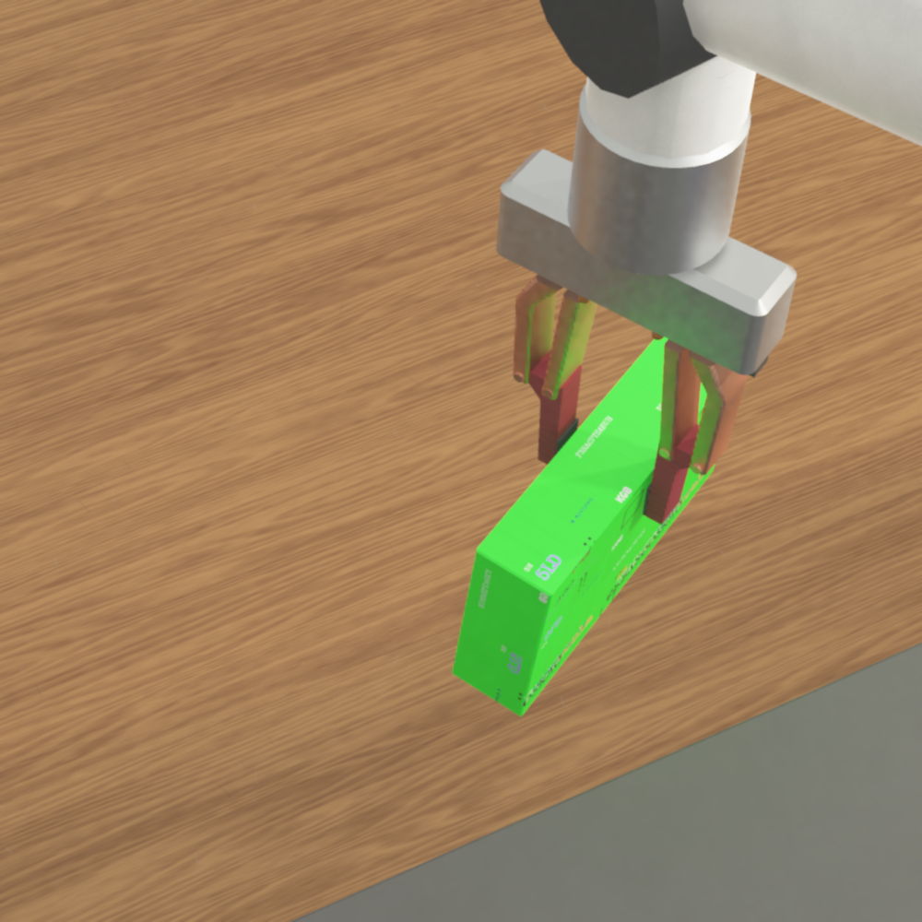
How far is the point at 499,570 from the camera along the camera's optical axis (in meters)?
0.908

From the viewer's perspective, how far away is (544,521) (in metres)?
0.921

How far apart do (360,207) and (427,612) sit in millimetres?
578

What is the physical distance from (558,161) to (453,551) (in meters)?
1.397

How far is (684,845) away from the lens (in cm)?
98.5

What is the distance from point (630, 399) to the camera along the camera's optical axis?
967 mm

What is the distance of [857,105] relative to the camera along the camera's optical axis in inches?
25.87

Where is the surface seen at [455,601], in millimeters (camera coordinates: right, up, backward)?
(-5, -140, -2217)

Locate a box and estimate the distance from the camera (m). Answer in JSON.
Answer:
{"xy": [567, 544], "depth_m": 0.915}

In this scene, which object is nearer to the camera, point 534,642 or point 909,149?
point 534,642

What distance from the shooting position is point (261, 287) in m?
2.493

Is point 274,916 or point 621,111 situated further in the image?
point 274,916

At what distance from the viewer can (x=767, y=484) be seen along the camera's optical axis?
2307mm

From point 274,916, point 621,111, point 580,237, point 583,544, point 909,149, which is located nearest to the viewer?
point 621,111

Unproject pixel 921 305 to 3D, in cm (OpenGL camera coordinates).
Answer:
(51.0, 17.2, -246.5)

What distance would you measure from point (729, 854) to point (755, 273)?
282 mm

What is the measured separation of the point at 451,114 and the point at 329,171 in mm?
172

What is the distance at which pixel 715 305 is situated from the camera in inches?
33.07
